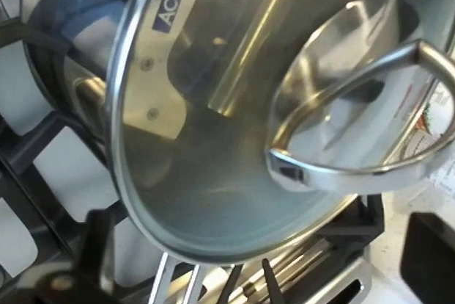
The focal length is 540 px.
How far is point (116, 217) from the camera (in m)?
0.35
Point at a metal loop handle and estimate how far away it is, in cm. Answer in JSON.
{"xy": [374, 180], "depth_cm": 16.8}
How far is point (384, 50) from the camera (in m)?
0.19
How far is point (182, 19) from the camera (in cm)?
14.9
